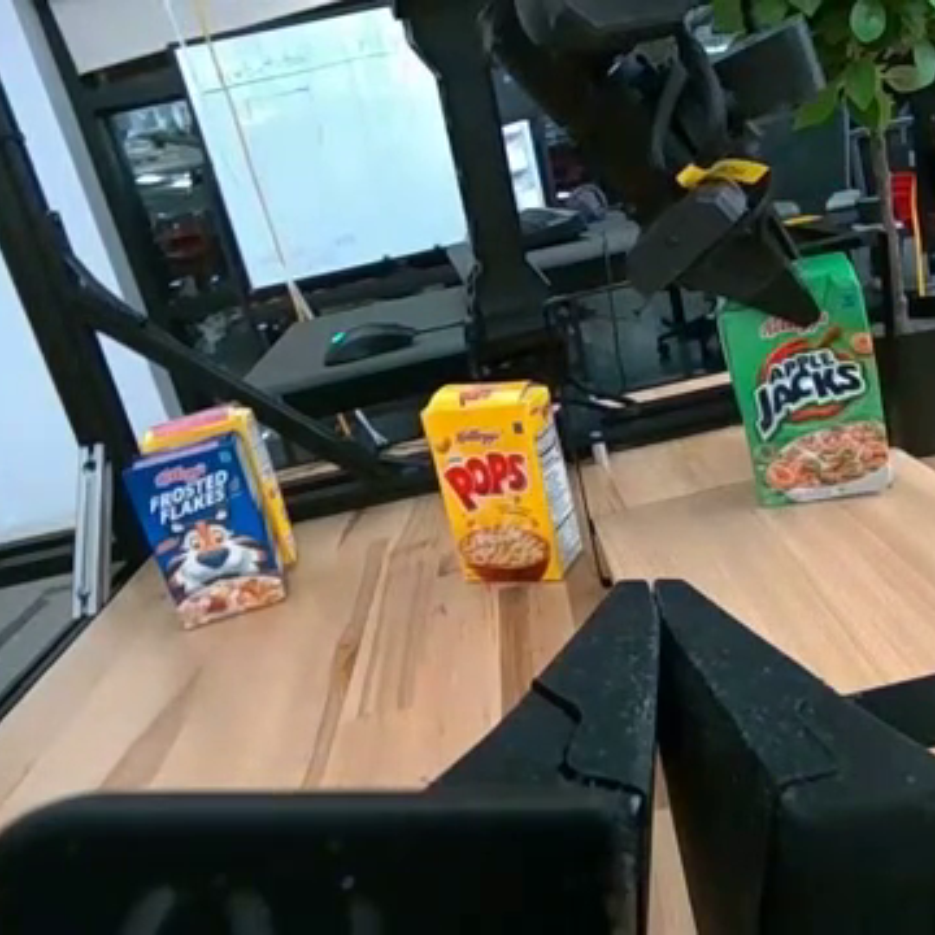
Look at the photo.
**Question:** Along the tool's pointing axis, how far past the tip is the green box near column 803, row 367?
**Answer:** 35.6 centimetres

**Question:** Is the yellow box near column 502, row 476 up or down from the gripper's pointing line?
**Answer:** down

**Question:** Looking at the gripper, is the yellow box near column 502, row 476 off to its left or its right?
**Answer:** left

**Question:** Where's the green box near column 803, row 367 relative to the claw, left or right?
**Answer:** right

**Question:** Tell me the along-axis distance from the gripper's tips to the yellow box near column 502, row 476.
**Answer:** 40.6 centimetres

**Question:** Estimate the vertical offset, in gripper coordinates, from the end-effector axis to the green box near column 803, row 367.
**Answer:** down 5.4 centimetres

